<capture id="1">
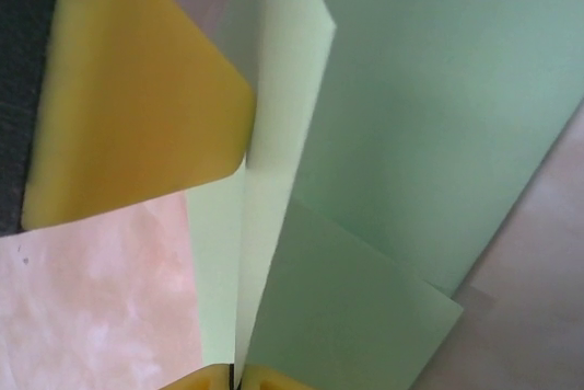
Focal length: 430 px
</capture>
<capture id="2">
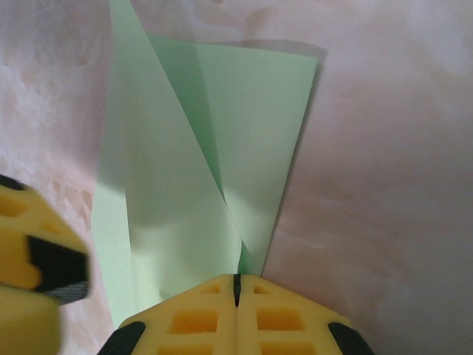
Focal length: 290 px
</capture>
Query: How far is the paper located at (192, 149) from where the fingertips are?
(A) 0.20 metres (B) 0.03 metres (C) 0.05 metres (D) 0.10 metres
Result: C
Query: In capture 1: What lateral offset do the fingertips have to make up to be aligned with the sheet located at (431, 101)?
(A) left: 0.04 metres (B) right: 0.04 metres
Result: B
